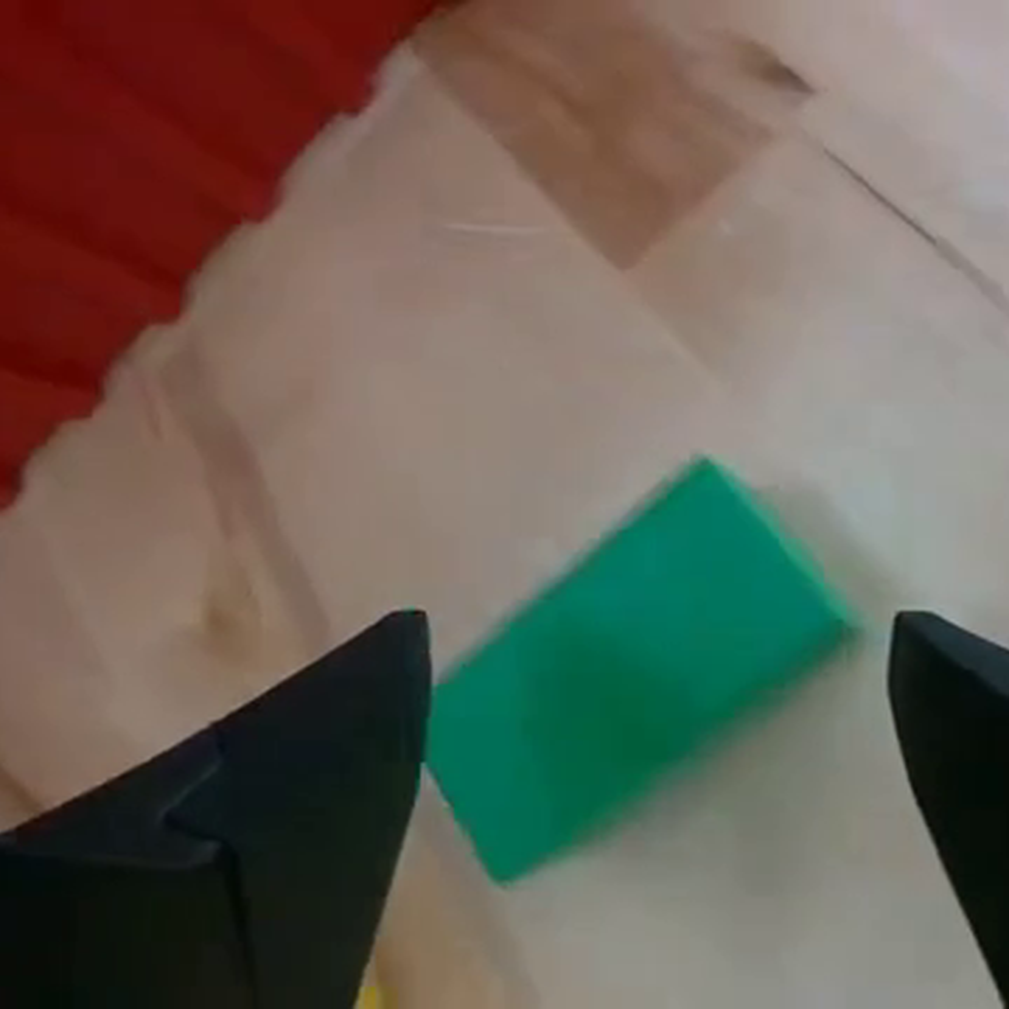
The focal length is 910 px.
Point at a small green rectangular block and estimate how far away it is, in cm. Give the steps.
Position in the image: (634, 668)
Endpoints: (457, 814), (785, 538)
Span in pixels = √((785 − 457)² + (814 − 538)²) = 429 px
True span ≈ 6.2 cm
Distance from the camera = focal length × true span / span in pixels = 910 × 6.2 / 429 = 13.2 cm
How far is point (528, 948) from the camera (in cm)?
15.1
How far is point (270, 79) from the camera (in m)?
0.182
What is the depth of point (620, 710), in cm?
12.6
